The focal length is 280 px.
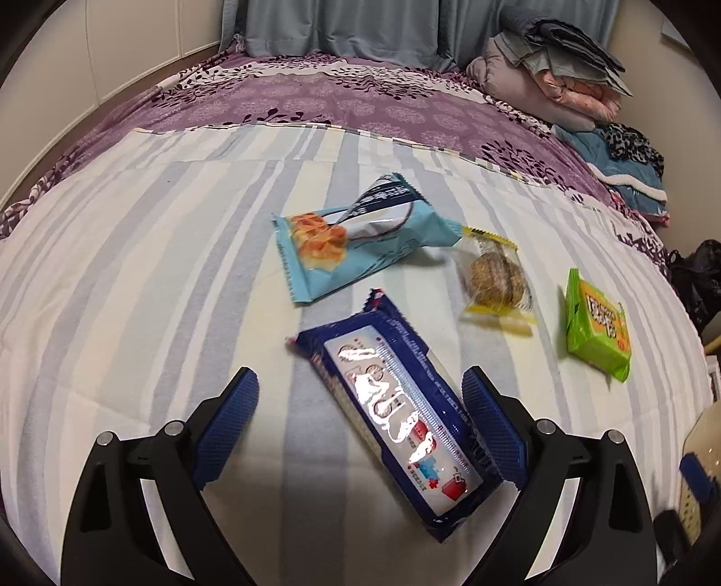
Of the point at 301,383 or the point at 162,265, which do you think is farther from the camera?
the point at 162,265

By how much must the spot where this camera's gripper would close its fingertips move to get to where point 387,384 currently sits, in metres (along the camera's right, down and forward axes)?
(0.012, 0.001, -0.023)

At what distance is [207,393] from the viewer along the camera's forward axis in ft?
0.364

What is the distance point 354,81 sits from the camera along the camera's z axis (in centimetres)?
63.3

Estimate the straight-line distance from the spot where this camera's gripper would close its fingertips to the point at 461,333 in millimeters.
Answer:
62

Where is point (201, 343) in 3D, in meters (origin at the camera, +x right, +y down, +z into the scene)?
(-0.080, 0.025, 0.126)

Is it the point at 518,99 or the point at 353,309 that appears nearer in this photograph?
the point at 353,309

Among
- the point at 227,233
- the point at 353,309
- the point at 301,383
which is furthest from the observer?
the point at 227,233

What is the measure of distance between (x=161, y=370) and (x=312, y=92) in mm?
687

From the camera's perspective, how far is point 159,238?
0.168 m

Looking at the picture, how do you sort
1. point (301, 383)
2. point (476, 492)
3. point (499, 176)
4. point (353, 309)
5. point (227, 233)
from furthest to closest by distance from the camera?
1. point (499, 176)
2. point (227, 233)
3. point (353, 309)
4. point (301, 383)
5. point (476, 492)

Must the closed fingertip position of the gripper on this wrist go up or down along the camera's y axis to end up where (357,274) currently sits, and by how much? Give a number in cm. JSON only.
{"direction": "up", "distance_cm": 4.7}

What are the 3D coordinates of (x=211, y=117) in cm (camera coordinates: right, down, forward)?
(-31.1, -37.8, 43.7)

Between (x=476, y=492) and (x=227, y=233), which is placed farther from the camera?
(x=227, y=233)

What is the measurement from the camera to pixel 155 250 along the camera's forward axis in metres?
0.161

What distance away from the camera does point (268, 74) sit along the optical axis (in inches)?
24.69

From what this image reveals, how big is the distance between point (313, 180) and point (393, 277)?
0.440 feet

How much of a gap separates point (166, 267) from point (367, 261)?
13.4cm

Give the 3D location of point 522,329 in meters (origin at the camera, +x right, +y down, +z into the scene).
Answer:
(0.105, 0.021, 0.154)

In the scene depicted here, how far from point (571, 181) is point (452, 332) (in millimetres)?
727

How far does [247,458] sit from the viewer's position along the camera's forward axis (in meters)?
0.097

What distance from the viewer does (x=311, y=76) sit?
629 millimetres

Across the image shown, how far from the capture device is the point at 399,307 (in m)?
0.153

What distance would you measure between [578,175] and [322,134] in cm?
74.5

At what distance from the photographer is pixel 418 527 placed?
0.287 ft

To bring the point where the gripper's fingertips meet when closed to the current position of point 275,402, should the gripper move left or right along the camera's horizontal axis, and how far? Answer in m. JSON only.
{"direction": "left", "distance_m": 0.037}

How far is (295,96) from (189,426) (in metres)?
0.691
